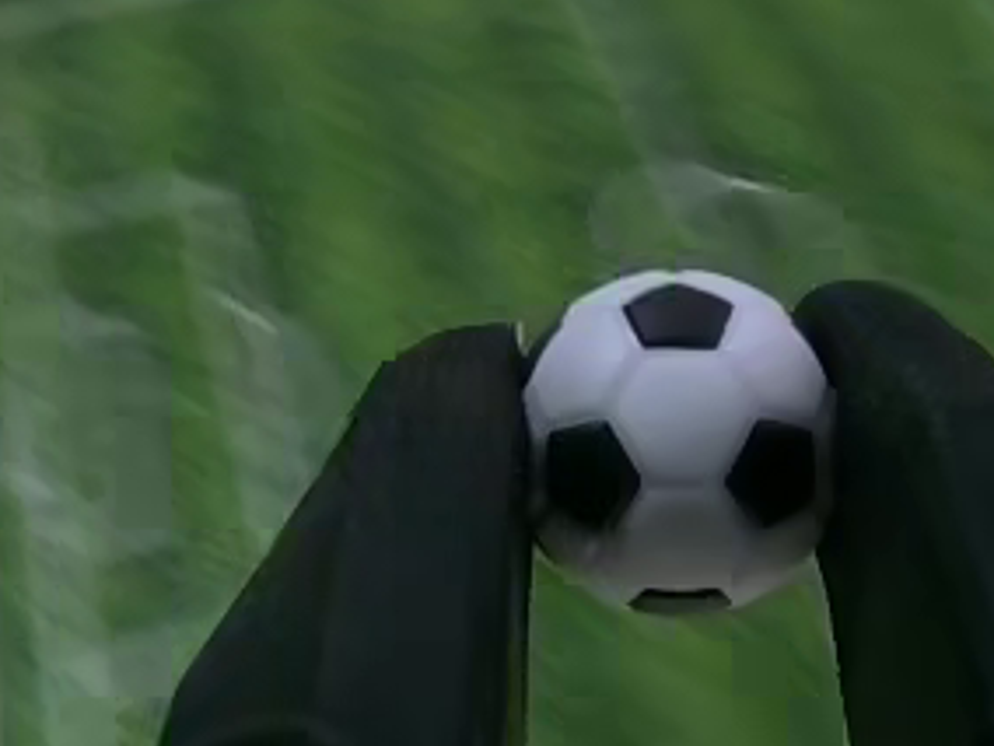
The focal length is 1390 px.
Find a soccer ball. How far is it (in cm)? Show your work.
Location: (677, 390)
Edge pixels: (677, 274), (677, 614)
Span in the image = 614 - 274 = 340 px
True span ≈ 2.2 cm
Depth = focal length · true span / span in the image = 1390 · 2.2 / 340 = 9.0 cm
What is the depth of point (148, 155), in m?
0.233
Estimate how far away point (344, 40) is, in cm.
25.4
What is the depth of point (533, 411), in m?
0.088
